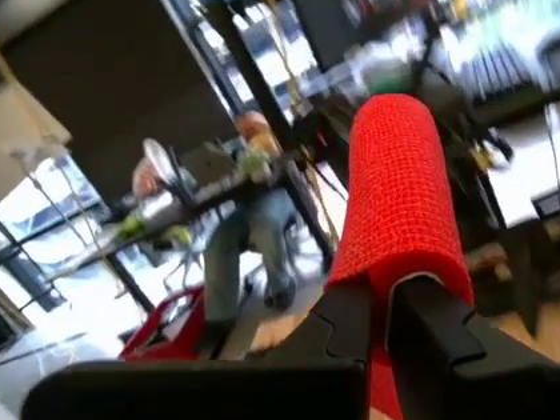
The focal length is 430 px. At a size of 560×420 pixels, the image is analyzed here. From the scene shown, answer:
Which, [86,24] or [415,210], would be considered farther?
[86,24]

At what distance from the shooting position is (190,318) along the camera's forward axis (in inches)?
101.89

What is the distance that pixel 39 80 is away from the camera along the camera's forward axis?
360.8 cm

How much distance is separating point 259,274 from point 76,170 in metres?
1.984

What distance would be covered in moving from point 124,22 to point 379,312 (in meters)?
3.652

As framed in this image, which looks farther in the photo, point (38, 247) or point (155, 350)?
point (38, 247)

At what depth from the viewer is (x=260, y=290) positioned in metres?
2.803

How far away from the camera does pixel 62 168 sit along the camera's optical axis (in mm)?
3909

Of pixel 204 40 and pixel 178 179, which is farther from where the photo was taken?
pixel 204 40

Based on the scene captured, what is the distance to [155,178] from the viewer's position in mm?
3186

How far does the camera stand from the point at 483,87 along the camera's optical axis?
87.1cm

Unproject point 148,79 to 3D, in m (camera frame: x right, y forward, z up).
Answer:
(-0.982, 3.405, 0.991)

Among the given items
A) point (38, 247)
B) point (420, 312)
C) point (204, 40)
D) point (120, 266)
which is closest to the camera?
point (420, 312)

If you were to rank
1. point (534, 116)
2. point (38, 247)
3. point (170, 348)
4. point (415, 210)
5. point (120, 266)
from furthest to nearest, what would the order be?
1. point (38, 247)
2. point (120, 266)
3. point (170, 348)
4. point (534, 116)
5. point (415, 210)

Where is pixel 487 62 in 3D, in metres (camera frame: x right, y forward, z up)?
(0.522, 1.029, 0.374)

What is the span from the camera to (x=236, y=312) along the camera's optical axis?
101.45 inches

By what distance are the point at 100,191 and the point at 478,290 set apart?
3704mm

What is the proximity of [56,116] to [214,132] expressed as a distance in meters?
1.321

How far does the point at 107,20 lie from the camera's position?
329.3 centimetres

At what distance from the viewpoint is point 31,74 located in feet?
11.815

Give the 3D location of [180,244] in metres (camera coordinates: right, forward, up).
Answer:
(-0.761, 3.489, -0.272)

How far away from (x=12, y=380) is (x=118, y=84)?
2482mm

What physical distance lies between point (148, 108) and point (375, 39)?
279.7 cm
